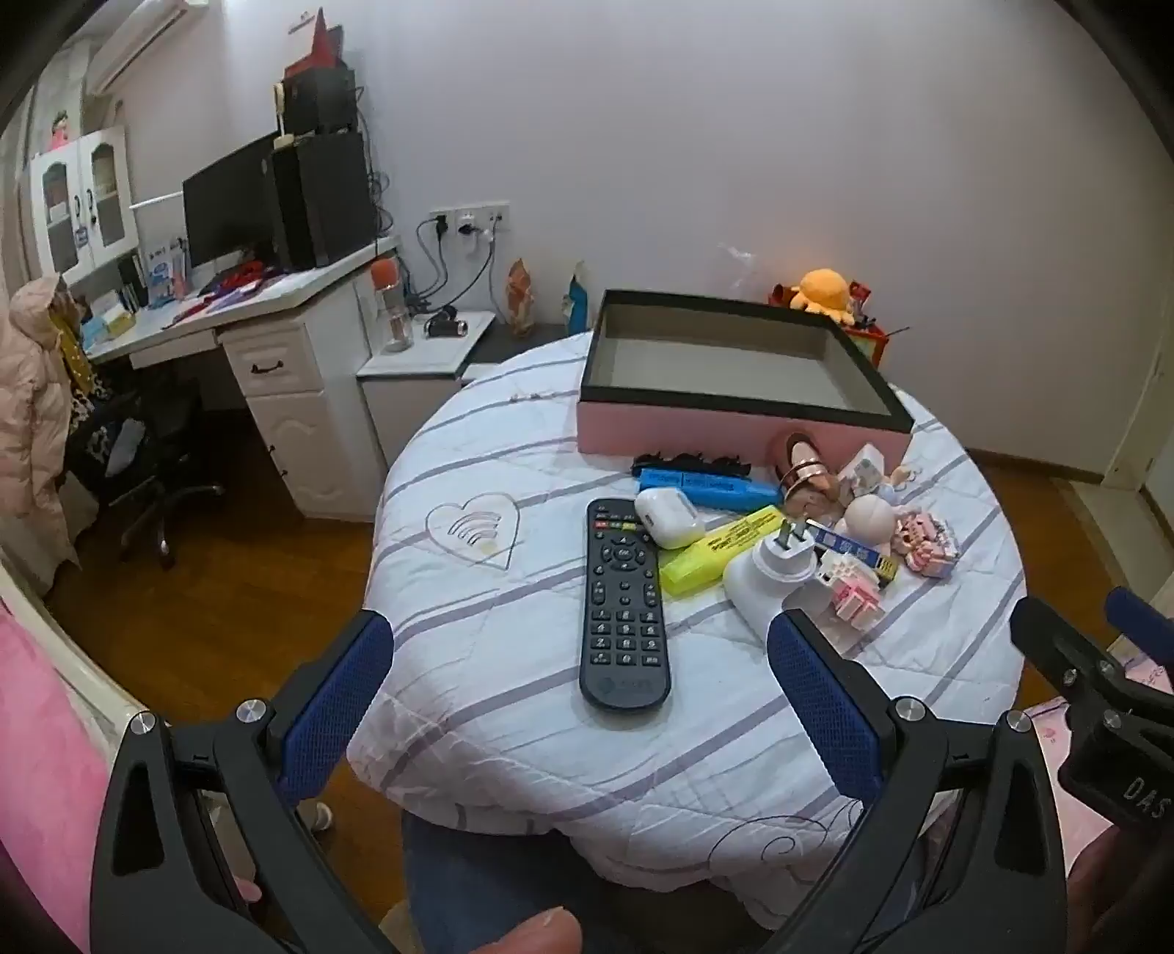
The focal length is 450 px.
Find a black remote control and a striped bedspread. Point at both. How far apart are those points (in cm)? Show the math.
Black remote control: at (625, 654), depth ≈ 21.3 cm
Striped bedspread: at (478, 733), depth ≈ 19.9 cm
Offset in the image plane ≈ 8.4 cm
Depth offset = 21.3 - 19.9 = 1.4 cm
Total distance = sqrt(offset in the image plane^2 + depth offset^2) = sqrt(8.4^2 + 1.4^2) = 8.5 cm
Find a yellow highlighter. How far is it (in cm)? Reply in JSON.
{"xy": [698, 568], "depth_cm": 25.5}
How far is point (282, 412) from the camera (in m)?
0.99
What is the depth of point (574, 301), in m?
1.14
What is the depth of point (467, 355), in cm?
111.6
